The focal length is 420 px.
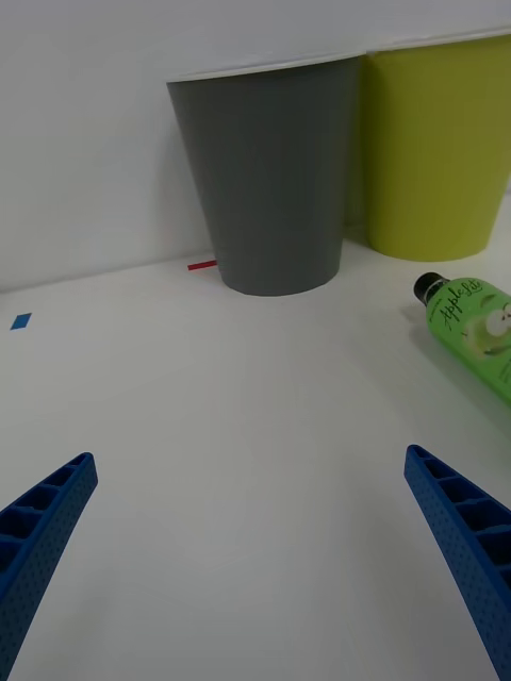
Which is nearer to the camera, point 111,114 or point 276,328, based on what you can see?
point 276,328

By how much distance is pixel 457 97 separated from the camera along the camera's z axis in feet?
1.304

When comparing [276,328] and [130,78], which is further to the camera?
[130,78]

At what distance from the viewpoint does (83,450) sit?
322 millimetres

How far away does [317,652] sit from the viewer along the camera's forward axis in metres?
0.197

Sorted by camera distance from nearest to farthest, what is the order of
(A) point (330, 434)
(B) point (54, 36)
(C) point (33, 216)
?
(A) point (330, 434) < (B) point (54, 36) < (C) point (33, 216)

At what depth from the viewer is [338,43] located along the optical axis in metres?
0.516

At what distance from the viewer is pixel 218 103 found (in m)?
0.365

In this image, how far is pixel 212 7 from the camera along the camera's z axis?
18.58 inches

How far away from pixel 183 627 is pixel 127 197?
508 mm

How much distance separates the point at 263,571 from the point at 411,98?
441mm

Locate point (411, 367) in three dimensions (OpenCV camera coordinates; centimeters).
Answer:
(13.5, 2.1, 35.9)

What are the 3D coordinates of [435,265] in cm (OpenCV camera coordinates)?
(22.3, -9.5, 51.0)

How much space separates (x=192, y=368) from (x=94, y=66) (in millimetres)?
375

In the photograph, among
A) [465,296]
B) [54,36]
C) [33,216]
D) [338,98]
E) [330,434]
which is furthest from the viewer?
[33,216]

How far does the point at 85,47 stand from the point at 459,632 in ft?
2.018

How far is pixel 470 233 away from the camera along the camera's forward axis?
19.57 inches

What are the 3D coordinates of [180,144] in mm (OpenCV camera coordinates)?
(-96, -258, 541)

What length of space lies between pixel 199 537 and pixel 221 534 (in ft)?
0.045

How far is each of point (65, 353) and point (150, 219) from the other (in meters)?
0.239

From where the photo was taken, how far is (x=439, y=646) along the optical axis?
19.3 cm

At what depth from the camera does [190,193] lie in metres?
0.576

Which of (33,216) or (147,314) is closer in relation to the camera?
(147,314)
